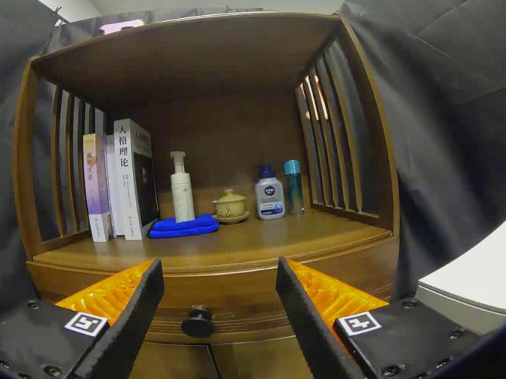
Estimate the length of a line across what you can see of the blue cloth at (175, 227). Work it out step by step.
Physical span ~ 12.7 cm
Endpoints: (151, 230), (217, 222)
Span in pixels = sqrt((217 - 151)**2 + (230 - 222)**2) = 66 px
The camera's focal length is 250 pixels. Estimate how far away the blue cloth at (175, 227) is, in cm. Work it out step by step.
Depth = focal length * physical span / span in pixels = 250 * 12.7 / 66 = 48.1 cm
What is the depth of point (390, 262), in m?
0.25
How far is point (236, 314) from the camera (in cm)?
24.9
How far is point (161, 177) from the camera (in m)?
0.62
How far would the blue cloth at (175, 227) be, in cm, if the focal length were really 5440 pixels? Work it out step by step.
Depth = focal length * physical span / span in pixels = 5440 * 12.7 / 66 = 1046.8 cm
